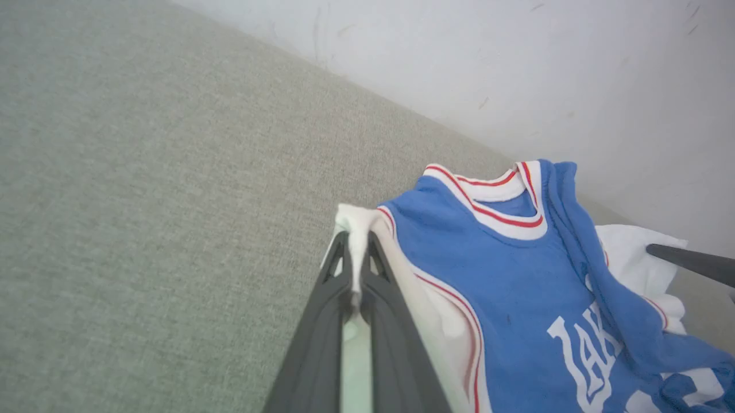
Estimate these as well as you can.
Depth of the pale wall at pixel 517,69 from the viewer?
approx. 38.0 cm
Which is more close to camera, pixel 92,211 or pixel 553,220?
pixel 92,211
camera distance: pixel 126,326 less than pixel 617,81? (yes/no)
yes
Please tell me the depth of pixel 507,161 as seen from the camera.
approx. 33.8 cm
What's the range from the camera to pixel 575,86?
approx. 38.5 cm
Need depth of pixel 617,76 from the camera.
approx. 36.3 cm
